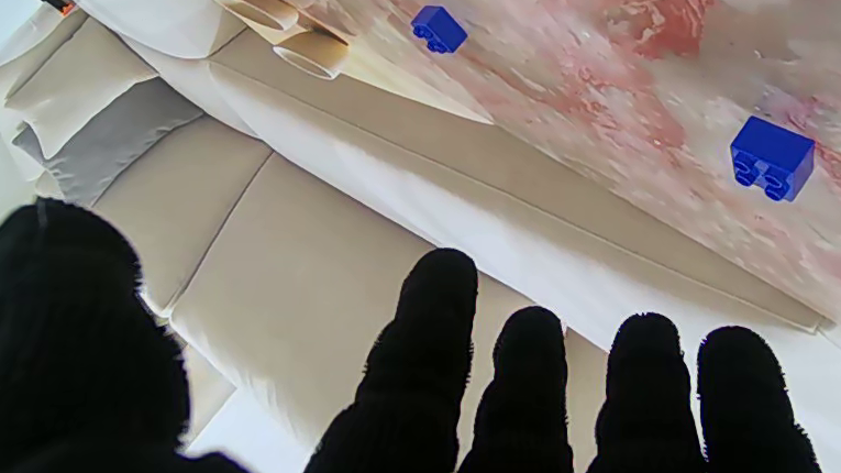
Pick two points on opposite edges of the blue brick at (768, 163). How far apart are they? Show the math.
Real size ≈ 3.0 cm
Endpoints: (758, 187), (785, 128)
Size in pixels = √((785 - 758)² + (187 - 128)²) = 65 px
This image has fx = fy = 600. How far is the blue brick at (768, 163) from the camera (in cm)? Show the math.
Distance from the camera = focal length × real size / size in pixels = 600 × 3.0 / 65 = 27.7 cm
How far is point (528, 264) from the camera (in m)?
0.541
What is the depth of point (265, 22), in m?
0.759
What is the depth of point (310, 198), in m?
0.677
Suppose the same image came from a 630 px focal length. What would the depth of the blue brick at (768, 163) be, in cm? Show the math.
Distance from the camera = focal length × real size / size in pixels = 630 × 3.0 / 65 = 29.1 cm
